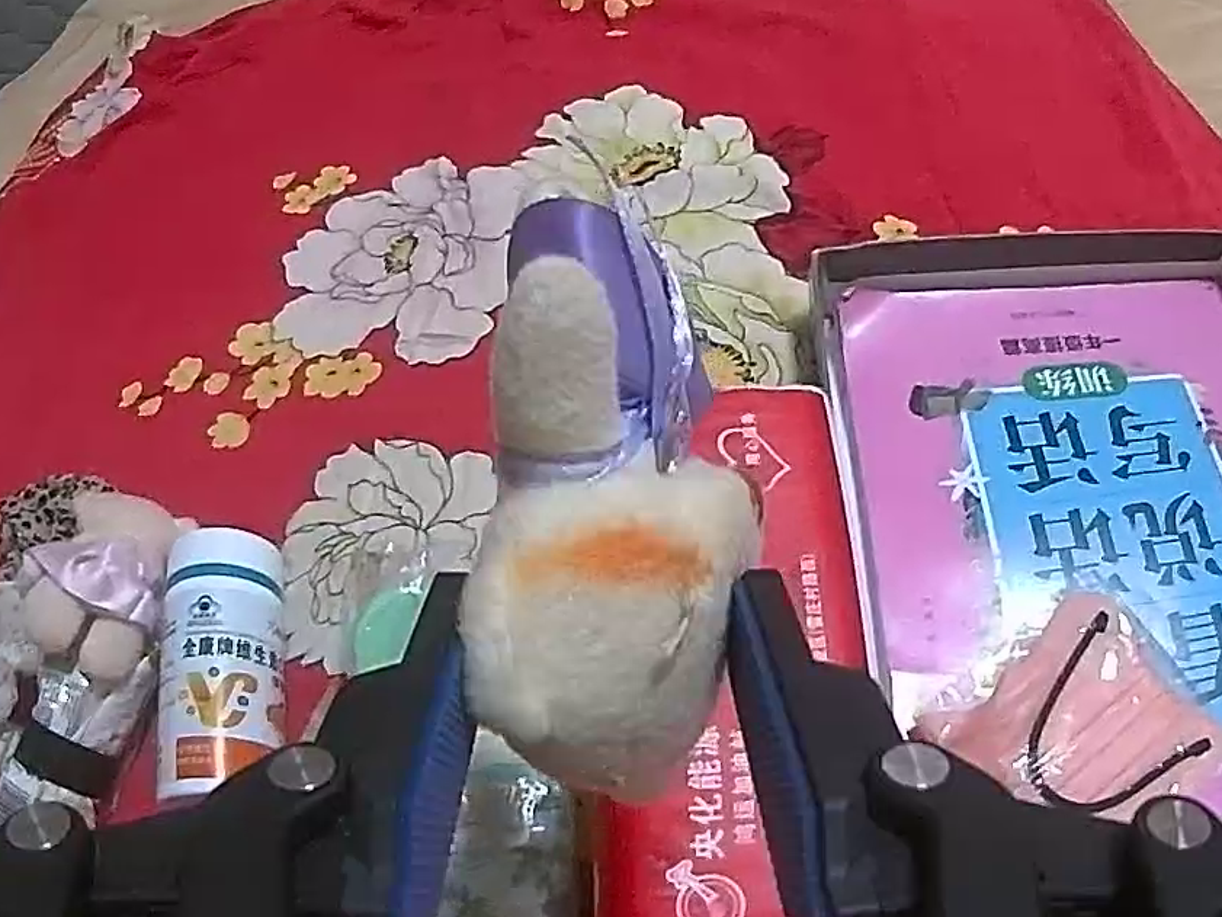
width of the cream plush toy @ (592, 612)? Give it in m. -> About 0.04 metres across.
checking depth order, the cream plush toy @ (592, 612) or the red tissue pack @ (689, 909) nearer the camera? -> The cream plush toy is in front.
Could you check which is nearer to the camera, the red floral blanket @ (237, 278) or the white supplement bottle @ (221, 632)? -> The white supplement bottle is closer.
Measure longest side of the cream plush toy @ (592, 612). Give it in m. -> I'd guess 0.08 metres.
